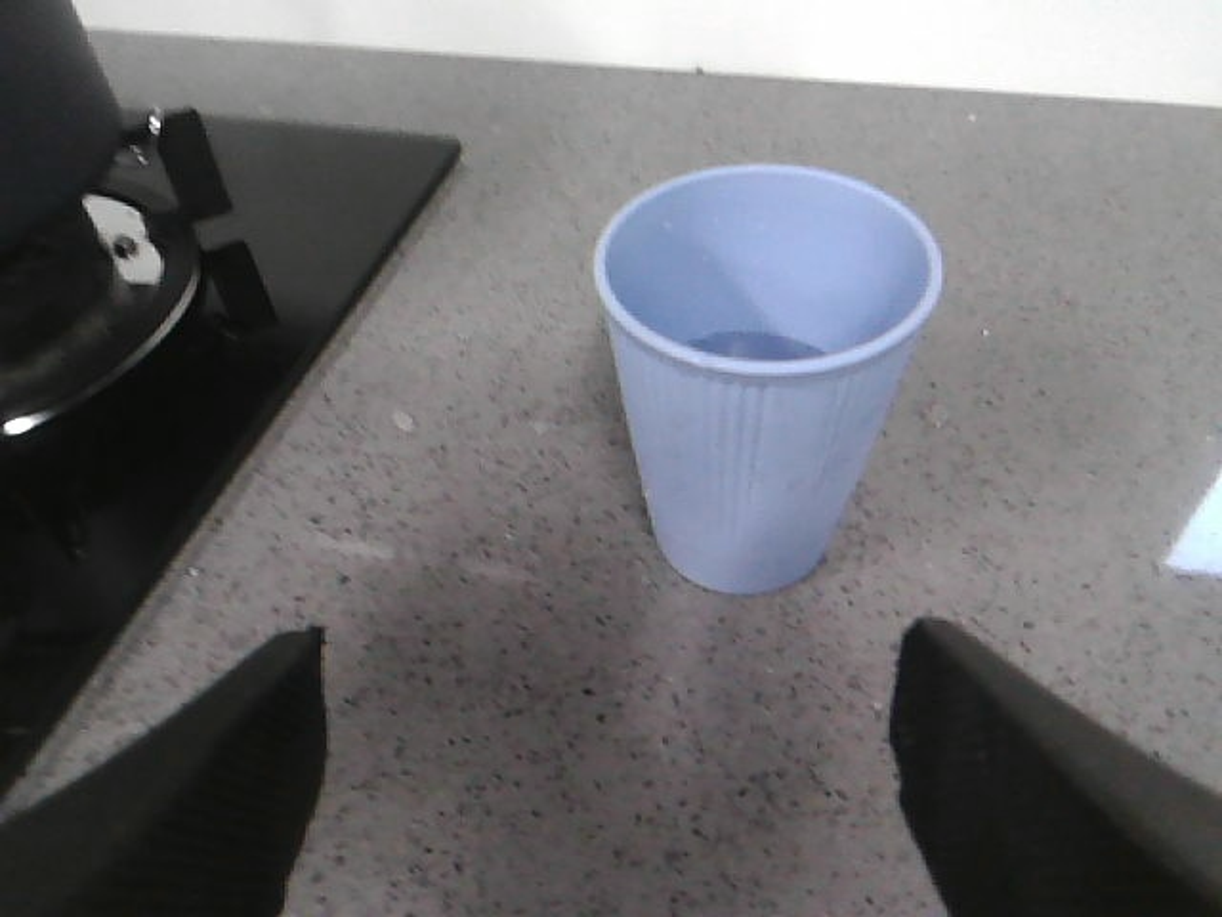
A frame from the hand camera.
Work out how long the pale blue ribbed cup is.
113 mm
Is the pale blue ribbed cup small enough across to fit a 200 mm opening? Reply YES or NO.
YES
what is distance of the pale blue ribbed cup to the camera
208 mm
